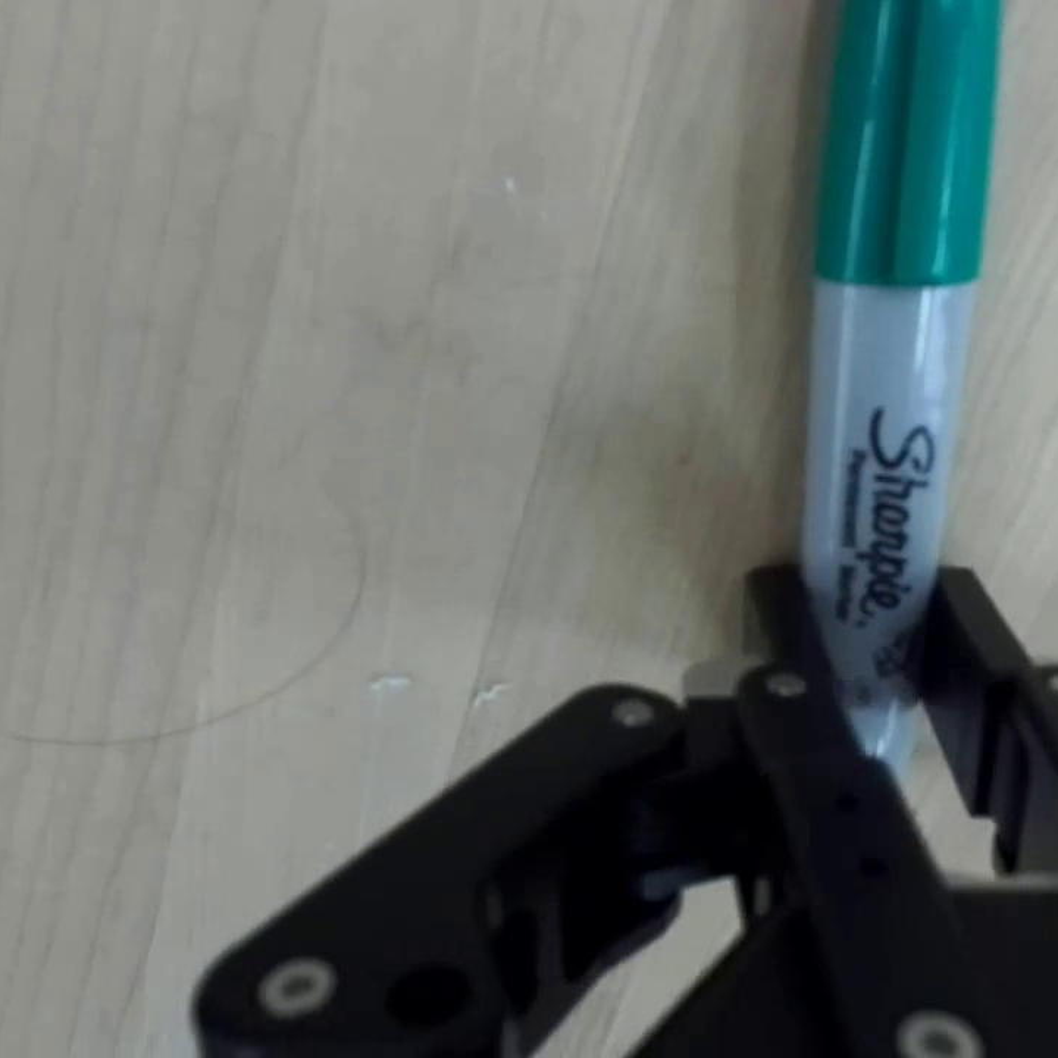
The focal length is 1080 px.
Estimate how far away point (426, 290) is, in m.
0.150
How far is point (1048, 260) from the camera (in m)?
0.153
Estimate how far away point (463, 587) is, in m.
0.168
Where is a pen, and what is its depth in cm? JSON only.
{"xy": [917, 46], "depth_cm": 12.9}
